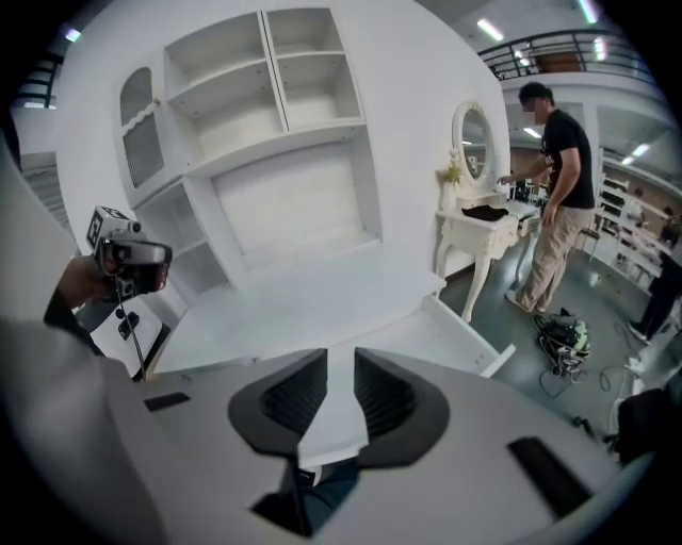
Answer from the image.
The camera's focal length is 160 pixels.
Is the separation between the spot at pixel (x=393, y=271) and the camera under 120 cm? yes
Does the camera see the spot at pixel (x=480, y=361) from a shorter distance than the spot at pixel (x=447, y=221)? yes
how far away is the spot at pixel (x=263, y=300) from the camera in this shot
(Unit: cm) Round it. 56 cm
